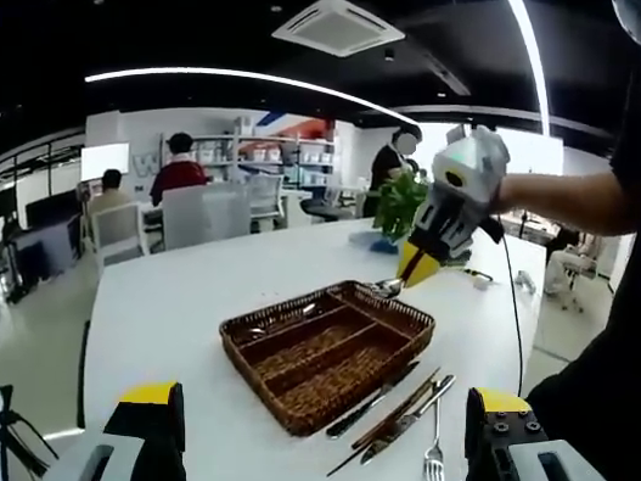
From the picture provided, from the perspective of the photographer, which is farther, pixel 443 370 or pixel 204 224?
pixel 204 224

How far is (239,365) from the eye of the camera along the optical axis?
0.360m

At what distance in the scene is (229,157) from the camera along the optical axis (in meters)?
5.110

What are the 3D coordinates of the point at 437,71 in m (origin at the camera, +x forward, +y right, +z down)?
(2.948, 1.699, -2.595)

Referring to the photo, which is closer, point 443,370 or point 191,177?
point 443,370

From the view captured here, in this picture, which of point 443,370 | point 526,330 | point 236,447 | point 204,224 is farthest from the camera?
point 204,224

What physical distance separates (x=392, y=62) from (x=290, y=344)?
4084 millimetres

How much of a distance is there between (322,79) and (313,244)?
4.246 m

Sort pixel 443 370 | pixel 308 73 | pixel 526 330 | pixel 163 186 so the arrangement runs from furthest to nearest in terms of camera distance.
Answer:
pixel 308 73 → pixel 163 186 → pixel 526 330 → pixel 443 370

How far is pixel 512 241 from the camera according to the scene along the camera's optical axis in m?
1.401

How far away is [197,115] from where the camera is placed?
182.20 inches

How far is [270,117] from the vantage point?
5486 millimetres

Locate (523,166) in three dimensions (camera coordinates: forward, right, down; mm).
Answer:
(3576, 3784, -1522)

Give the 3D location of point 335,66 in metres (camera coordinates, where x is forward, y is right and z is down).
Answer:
(3.490, 0.211, -2.858)

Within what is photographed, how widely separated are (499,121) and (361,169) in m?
3.817

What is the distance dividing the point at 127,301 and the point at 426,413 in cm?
74.9

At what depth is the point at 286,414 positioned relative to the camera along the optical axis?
256mm

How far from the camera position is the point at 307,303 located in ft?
1.814

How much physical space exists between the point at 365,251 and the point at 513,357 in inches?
27.88

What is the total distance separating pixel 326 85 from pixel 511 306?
5.009 m

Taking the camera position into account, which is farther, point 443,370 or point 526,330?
point 526,330

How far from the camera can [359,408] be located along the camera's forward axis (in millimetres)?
312

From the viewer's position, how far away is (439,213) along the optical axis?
0.281 metres
